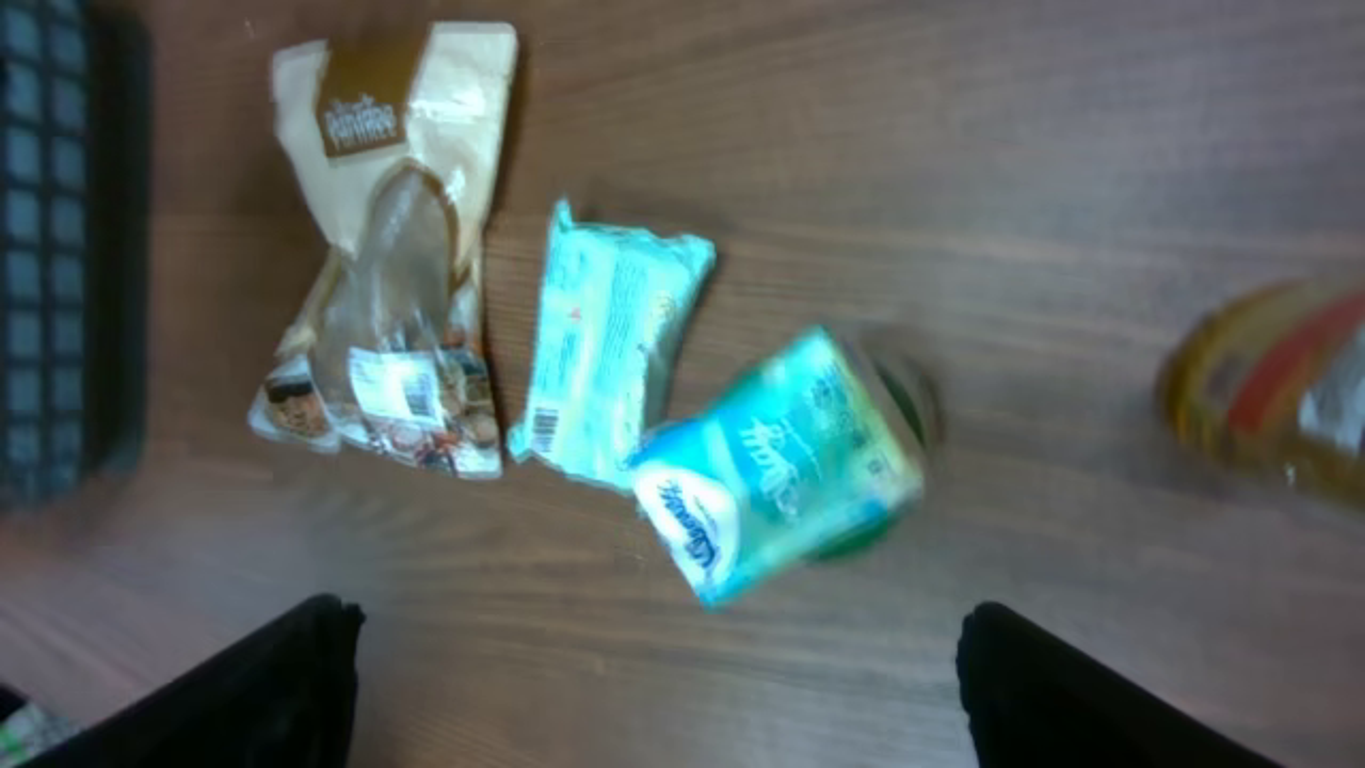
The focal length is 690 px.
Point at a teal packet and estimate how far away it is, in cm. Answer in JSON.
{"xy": [623, 274], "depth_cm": 29.4}
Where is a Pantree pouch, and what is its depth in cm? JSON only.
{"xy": [391, 107], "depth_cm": 33.0}
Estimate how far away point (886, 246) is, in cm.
27.7
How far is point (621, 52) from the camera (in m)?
0.322
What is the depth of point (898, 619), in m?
0.284
